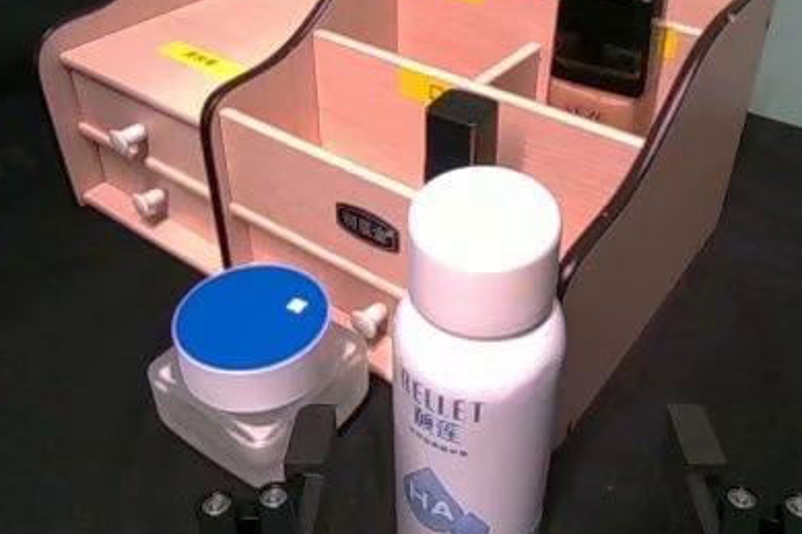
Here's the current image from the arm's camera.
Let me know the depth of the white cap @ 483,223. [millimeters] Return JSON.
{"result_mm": 181}
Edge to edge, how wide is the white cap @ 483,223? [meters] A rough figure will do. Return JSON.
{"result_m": 0.03}
